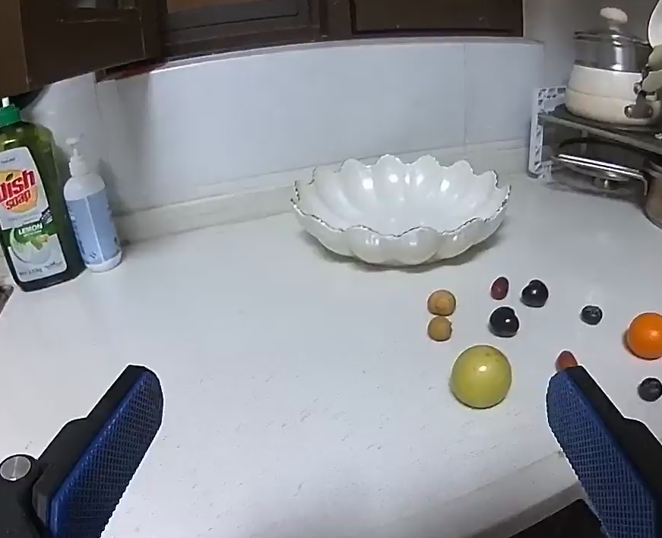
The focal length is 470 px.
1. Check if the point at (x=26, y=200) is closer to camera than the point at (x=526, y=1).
Yes
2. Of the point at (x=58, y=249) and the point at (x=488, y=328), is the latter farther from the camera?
No
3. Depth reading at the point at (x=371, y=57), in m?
~0.666m
